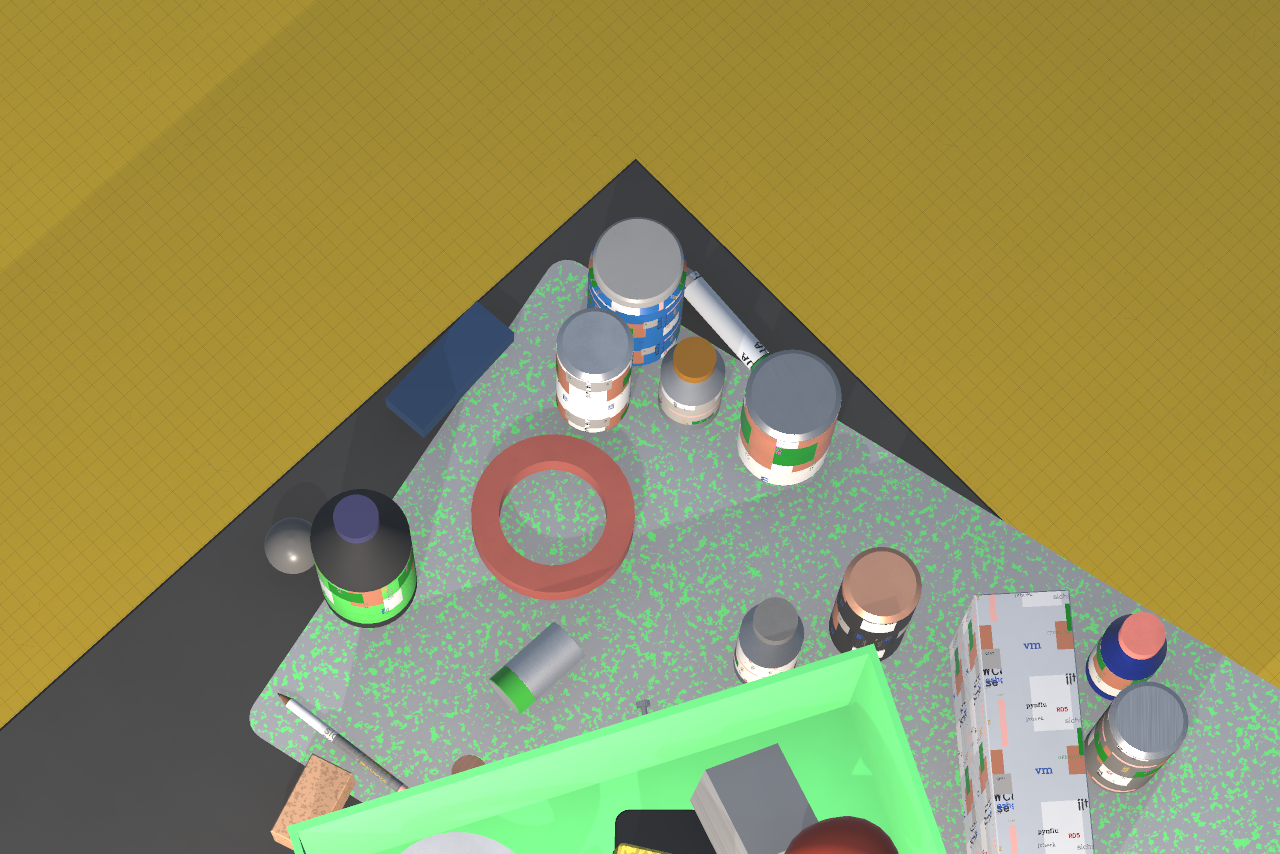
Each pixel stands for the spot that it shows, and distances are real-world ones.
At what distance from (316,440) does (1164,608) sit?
2.661 ft

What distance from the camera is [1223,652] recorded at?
3.312m

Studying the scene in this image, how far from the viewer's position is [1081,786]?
7.597 feet

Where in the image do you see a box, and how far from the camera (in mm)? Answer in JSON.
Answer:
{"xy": [313, 796], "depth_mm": 2422}

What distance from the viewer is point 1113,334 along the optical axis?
3395 millimetres

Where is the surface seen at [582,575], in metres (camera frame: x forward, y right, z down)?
(2.487, -0.040, 0.104)

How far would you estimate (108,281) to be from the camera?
133.29 inches

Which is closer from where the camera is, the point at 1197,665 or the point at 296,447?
the point at 1197,665

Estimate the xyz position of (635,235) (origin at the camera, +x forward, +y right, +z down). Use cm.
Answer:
(242.9, -0.3, -13.1)

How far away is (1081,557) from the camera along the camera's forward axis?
3334 millimetres

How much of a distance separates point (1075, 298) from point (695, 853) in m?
1.154

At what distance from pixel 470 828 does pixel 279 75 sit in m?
1.191

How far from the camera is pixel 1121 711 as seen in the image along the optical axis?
2.357 meters

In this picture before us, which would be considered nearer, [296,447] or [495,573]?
[495,573]

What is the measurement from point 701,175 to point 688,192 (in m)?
0.022

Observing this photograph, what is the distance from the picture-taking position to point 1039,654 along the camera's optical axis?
92.09 inches

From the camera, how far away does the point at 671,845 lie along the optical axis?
239.8 centimetres

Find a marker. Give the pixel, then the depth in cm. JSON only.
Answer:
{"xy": [723, 320], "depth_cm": 254.7}
